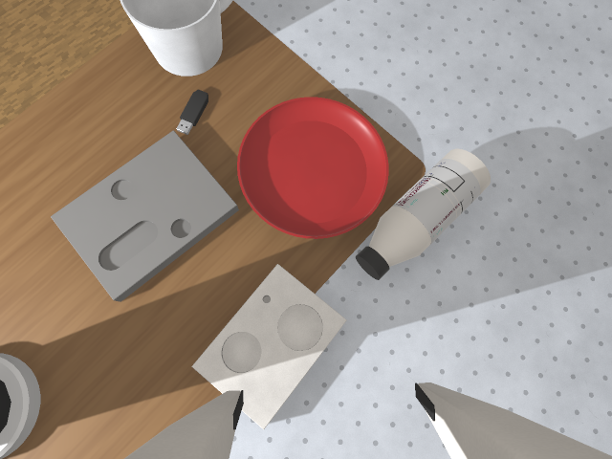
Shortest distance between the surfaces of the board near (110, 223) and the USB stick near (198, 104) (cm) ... 0.6
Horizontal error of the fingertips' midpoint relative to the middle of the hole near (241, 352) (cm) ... 5.3
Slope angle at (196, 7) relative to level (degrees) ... 84
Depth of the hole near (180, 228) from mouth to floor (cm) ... 0.6
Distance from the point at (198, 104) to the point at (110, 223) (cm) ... 14.7
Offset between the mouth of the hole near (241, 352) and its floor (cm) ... 0.6
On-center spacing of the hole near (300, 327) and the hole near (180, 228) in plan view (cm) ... 14.2
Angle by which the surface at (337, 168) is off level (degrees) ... 0
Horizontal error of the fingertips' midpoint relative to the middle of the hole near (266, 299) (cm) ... 6.0
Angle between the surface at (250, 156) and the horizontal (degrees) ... 34
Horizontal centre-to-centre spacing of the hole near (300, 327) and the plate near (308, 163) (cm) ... 15.4
